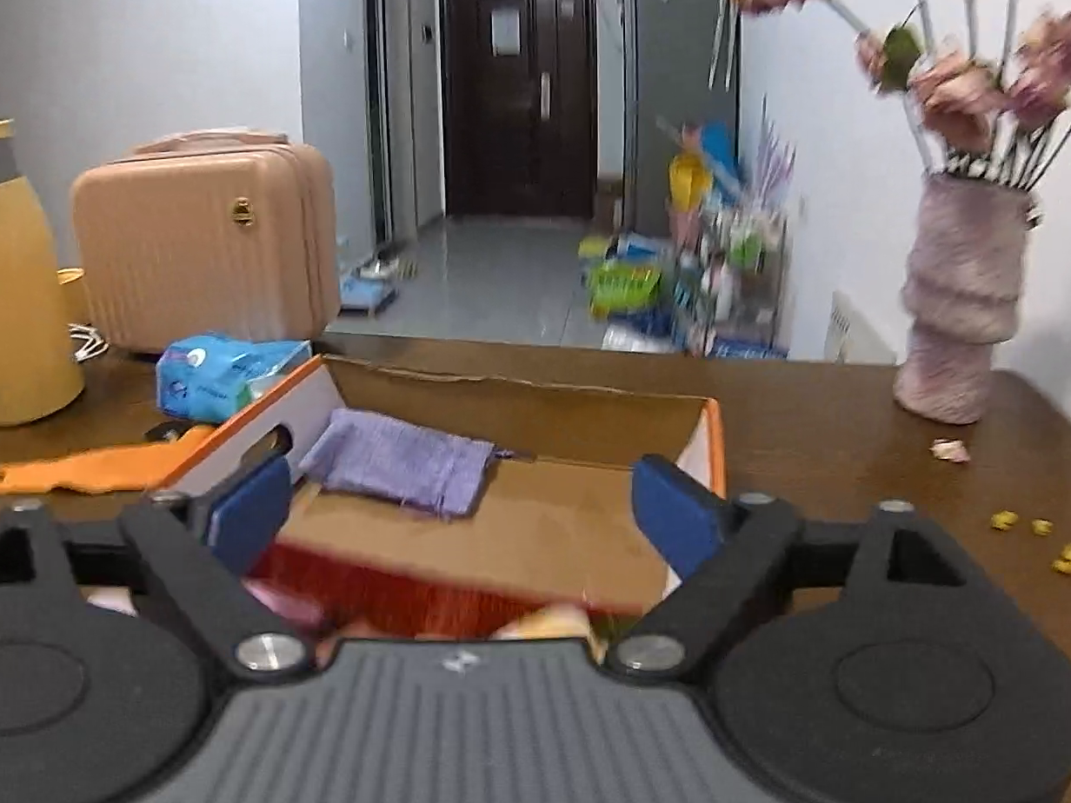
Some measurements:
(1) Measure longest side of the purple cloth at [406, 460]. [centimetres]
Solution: 13.0 cm
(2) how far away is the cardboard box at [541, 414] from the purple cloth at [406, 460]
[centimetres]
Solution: 11.1 cm
